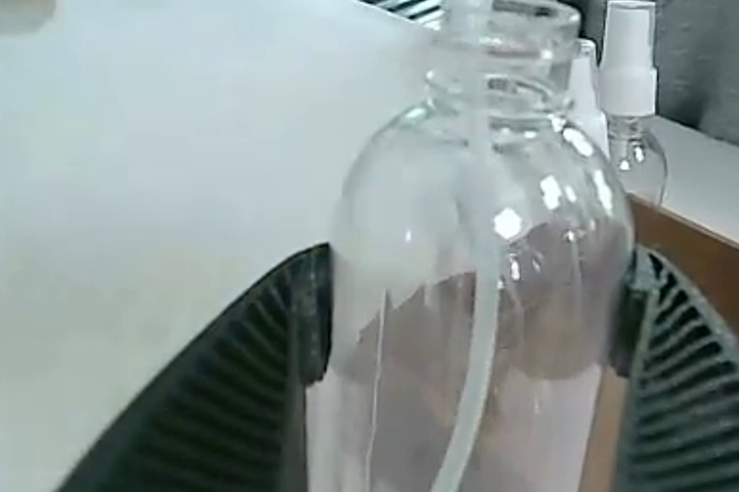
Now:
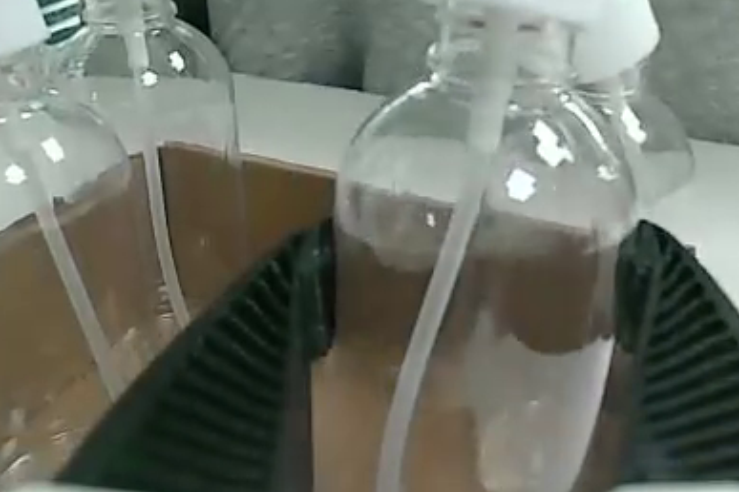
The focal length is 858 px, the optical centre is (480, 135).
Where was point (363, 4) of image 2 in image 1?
[715, 70]
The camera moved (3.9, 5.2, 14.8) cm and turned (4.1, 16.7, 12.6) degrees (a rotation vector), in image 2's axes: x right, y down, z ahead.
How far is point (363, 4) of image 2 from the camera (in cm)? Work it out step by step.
Match in image 1: (715, 70)
Lens distortion: small
Without the rotation = (715, 70) rotated by (-4.1, -16.7, -12.6) degrees = (448, 112)
Disparity in y = 112 - 4 = 108 px
Pixels from centre = 112 - 135 = -23 px
Depth = (focal length * move down - pixels from centre * move ahead) / disparity = (858 * 5.2 - (-23) * 14.8) / 108 = (4461.6 - (-340.4)) / 108 = 4802 / 108 = 44.5 cm
